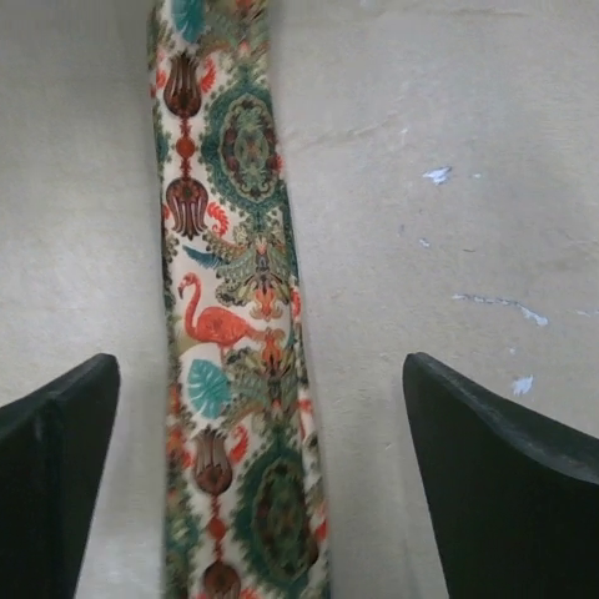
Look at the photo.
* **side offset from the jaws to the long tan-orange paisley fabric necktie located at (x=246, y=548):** left 0.4 cm
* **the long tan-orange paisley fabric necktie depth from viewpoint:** 15.1 cm
